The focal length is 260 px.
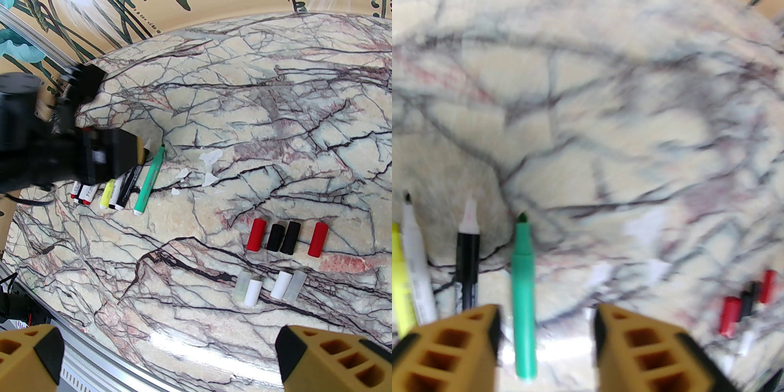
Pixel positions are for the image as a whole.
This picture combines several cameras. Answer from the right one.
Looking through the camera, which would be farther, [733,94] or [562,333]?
[733,94]

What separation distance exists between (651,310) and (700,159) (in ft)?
0.42

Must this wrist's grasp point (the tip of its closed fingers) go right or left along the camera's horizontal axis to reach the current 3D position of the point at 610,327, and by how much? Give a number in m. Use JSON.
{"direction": "right", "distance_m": 0.028}

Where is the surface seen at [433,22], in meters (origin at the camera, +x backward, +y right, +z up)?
(-0.148, -0.127, 0.151)

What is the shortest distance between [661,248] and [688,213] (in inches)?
1.47

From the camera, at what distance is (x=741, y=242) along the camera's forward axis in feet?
0.70

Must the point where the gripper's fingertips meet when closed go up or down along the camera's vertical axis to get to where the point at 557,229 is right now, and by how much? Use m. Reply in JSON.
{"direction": "up", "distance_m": 0.021}

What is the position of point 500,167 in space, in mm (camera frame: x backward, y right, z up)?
(-157, -56, 18)

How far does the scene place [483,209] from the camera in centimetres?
15.2

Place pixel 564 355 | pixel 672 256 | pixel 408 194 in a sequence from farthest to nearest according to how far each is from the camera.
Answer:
pixel 672 256 → pixel 564 355 → pixel 408 194

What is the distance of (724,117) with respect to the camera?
21.9 cm

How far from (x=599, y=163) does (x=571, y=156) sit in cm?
2.0

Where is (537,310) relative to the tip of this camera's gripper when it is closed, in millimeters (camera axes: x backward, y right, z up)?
(-64, -12, -34)

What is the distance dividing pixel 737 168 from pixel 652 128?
105mm

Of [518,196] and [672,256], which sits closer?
[518,196]

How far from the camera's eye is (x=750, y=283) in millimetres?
215

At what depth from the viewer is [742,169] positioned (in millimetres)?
219

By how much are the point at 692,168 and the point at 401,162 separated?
0.22m

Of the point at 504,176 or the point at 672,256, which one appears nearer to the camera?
the point at 504,176

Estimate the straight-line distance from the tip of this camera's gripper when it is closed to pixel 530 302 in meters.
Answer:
0.06

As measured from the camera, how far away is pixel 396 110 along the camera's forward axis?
13.7 centimetres

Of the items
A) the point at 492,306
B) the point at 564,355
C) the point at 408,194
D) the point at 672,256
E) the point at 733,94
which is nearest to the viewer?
the point at 492,306

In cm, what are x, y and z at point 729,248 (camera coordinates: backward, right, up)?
(-20.6, 13.4, -4.9)

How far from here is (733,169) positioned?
0.706ft

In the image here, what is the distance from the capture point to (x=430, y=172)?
0.470 ft

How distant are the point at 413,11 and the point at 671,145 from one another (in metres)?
0.26

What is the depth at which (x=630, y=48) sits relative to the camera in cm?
19.5
